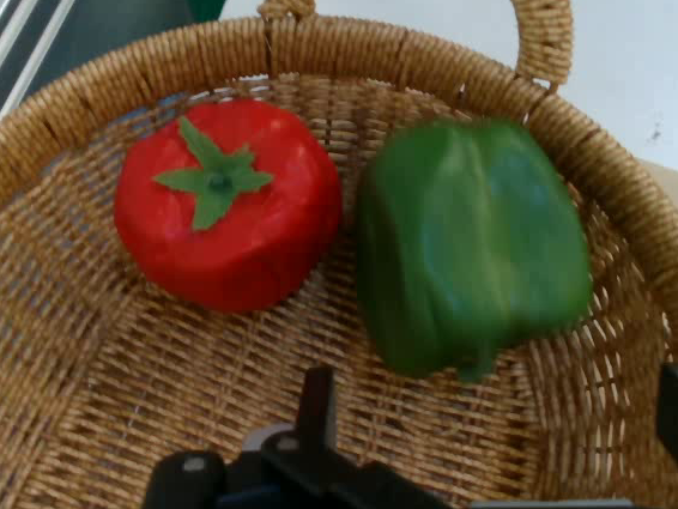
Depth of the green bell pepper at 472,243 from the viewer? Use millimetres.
213
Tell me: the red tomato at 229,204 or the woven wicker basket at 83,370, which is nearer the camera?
red tomato
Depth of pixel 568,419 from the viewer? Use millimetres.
259
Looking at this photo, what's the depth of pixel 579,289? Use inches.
8.3
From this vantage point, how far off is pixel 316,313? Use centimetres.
28.8
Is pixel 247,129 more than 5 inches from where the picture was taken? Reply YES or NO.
YES
